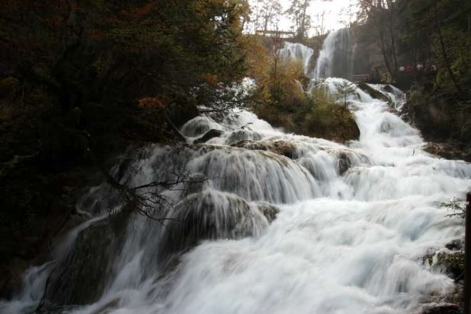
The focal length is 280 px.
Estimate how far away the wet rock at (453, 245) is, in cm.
378.7
